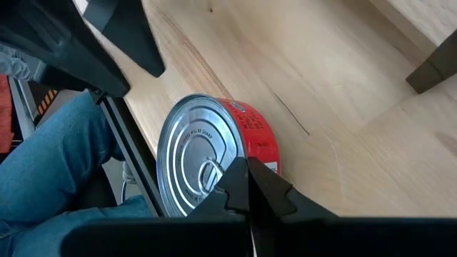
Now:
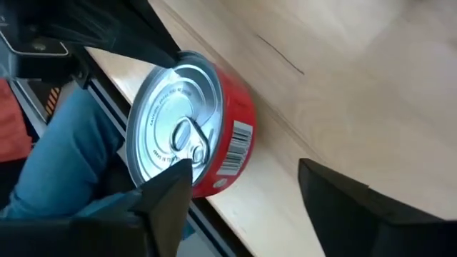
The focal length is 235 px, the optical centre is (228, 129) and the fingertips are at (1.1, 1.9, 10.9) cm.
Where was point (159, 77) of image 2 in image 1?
[180, 114]
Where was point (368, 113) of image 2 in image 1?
[364, 181]
